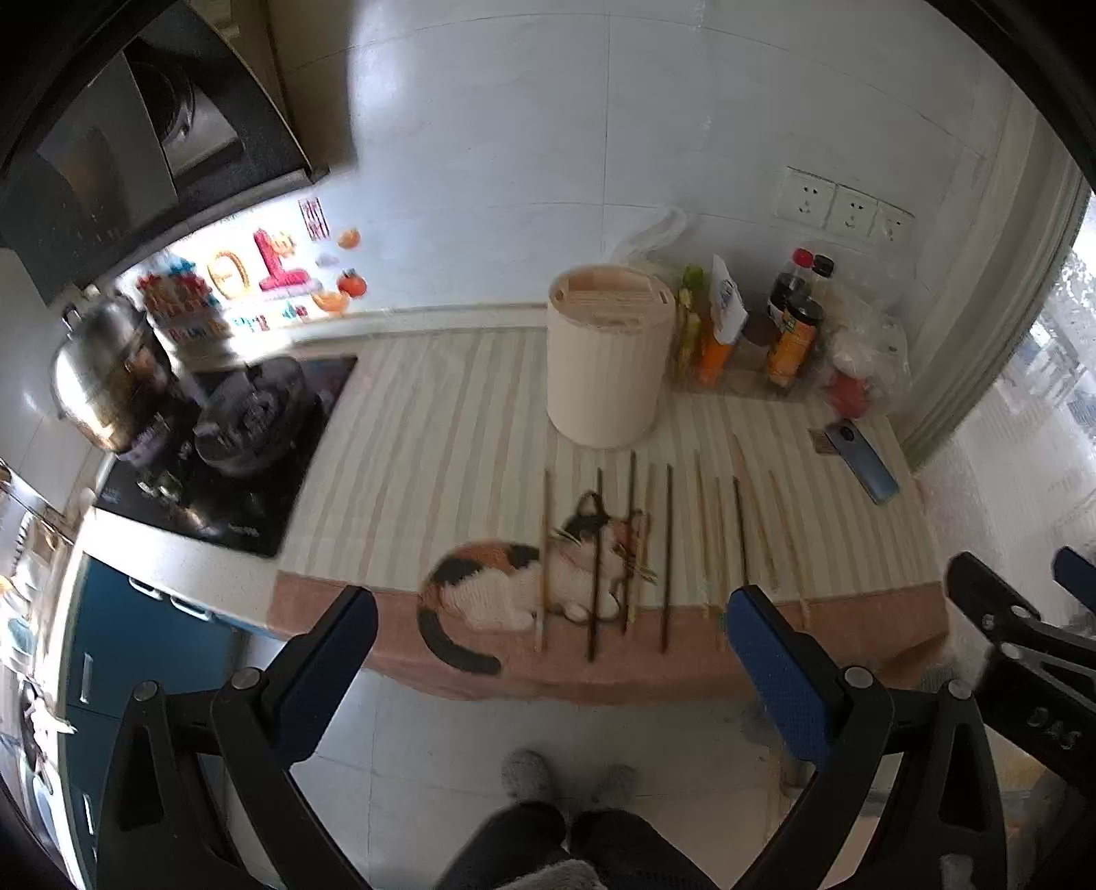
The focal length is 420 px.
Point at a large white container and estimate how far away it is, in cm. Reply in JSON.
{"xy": [610, 316], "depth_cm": 41.2}
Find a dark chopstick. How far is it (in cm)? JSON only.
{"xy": [664, 641], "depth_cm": 42.1}
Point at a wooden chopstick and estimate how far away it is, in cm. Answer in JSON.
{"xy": [546, 514], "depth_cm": 51.1}
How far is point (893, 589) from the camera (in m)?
0.42
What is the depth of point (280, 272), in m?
0.60
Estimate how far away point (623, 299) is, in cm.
43.0
